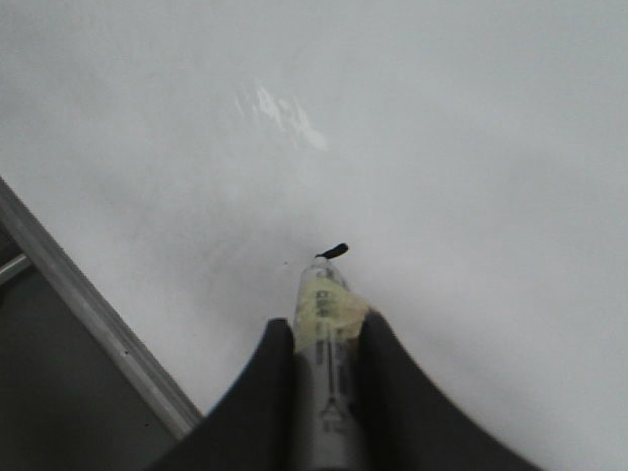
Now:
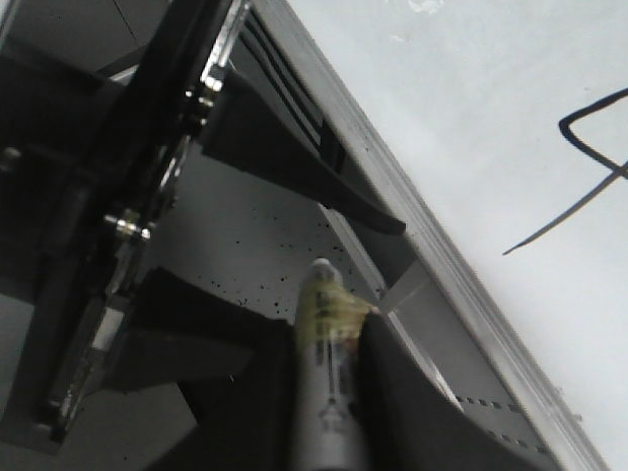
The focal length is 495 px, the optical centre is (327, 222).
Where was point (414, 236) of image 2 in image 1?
hidden
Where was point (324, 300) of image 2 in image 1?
moved
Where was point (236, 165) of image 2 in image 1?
moved
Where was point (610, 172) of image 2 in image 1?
hidden
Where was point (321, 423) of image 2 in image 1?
moved
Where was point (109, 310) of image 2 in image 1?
moved
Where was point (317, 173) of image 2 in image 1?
moved
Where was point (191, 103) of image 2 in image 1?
moved
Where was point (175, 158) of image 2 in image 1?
moved
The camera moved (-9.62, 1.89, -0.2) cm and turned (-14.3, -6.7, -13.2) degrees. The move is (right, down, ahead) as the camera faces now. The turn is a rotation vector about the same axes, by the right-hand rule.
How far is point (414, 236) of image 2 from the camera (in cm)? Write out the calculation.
In image 1: hidden, so can't triangulate
Depth by eye ≈ 25.6 cm
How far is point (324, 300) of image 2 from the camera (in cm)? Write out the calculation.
In image 1: it moved, so can't triangulate
Depth by eye ≈ 13.1 cm
